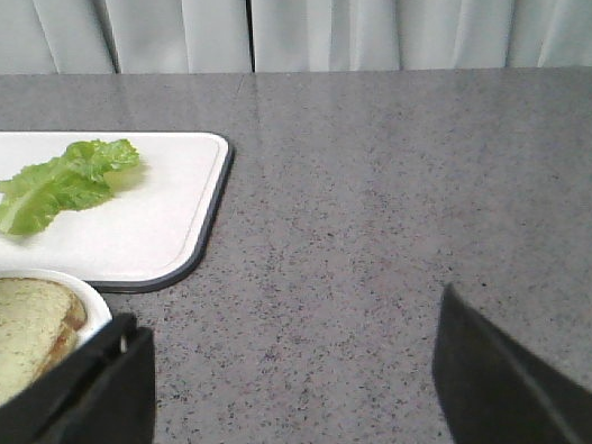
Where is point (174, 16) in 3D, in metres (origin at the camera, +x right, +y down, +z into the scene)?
(-0.163, -0.275, 0.729)

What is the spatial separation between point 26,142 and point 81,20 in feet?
0.710

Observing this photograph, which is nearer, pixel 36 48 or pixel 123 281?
pixel 123 281

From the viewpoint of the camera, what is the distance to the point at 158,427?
1.093ft

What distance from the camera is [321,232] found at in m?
0.473

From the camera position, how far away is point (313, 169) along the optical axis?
21.72 inches

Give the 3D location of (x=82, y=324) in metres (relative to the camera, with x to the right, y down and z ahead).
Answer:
(-0.145, 0.069, 0.378)

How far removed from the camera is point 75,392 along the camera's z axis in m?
0.083

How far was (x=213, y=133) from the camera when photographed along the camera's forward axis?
604mm

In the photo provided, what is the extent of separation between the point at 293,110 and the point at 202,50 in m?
0.181

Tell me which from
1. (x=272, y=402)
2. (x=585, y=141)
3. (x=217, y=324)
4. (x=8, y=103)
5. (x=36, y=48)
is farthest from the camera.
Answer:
(x=36, y=48)

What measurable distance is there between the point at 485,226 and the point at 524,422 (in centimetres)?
41.4

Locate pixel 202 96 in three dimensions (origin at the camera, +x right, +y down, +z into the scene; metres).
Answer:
(-0.119, -0.161, 0.698)

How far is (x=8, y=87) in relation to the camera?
0.742 metres

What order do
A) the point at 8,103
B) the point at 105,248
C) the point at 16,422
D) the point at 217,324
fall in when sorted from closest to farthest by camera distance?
the point at 16,422 < the point at 217,324 < the point at 105,248 < the point at 8,103

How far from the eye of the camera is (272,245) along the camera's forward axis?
0.461 meters

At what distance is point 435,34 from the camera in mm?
717

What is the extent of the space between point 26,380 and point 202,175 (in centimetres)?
25.7

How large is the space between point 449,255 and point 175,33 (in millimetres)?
500

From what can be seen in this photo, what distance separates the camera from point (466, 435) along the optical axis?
102 millimetres

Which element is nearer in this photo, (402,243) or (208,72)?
(402,243)

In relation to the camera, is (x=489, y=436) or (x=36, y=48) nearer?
(x=489, y=436)

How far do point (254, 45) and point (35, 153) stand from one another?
1.035 ft
